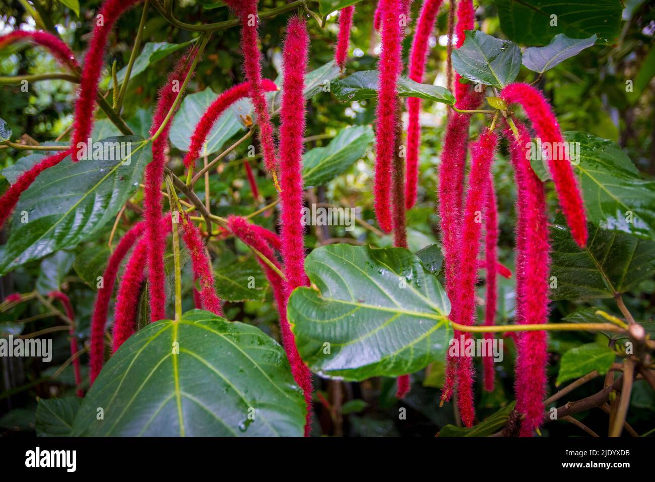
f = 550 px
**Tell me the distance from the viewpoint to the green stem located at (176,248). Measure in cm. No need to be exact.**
about 40 centimetres

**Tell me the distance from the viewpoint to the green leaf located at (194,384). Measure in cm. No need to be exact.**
about 32 centimetres

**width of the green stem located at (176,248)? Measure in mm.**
about 4 millimetres

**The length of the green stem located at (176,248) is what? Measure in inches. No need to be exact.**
about 4 inches

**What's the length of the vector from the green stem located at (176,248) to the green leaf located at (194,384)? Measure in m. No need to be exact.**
about 0.12 metres

